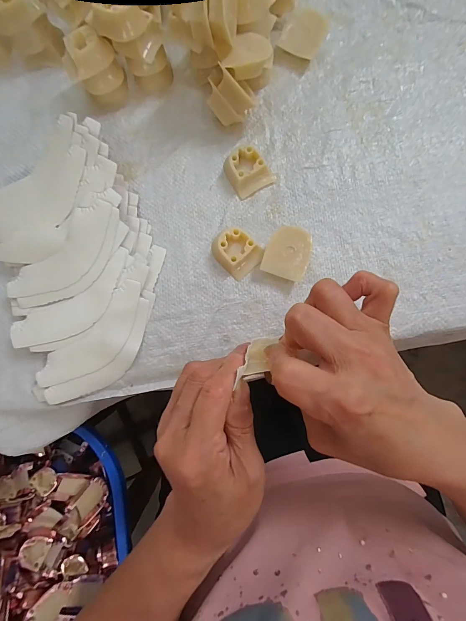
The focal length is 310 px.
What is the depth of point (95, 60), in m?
0.27
